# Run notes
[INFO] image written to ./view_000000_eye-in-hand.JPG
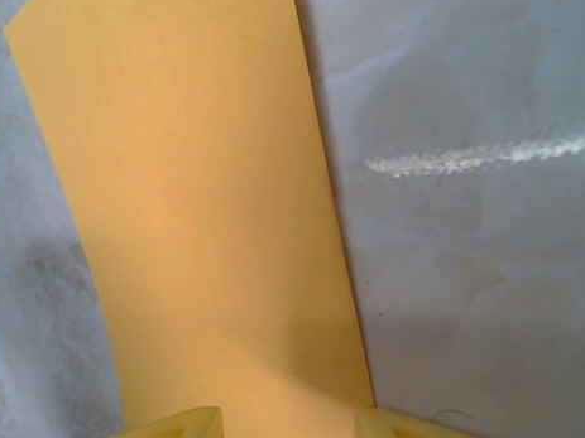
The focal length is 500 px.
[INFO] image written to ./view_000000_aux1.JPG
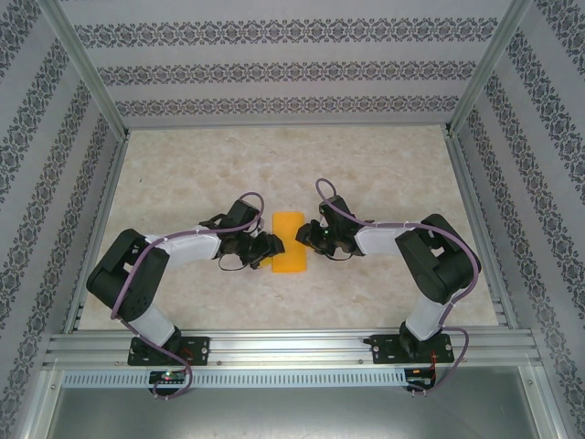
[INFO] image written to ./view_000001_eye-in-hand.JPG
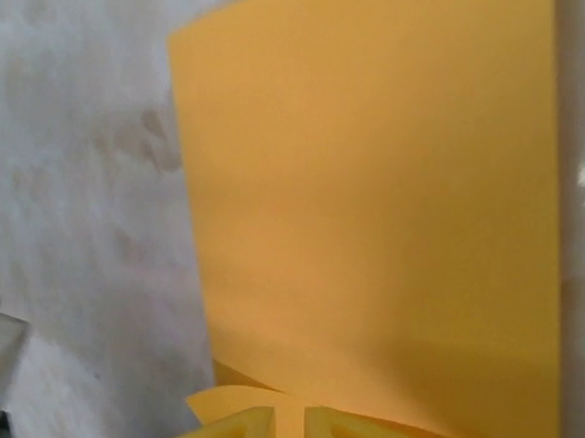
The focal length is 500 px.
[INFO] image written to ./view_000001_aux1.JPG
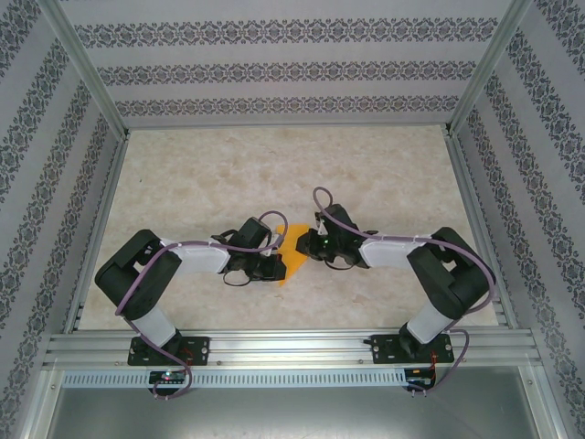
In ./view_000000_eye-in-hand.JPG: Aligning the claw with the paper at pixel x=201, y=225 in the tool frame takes 20 mm left and 28 mm up.
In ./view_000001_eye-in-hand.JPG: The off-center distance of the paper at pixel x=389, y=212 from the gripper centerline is 20 mm right.
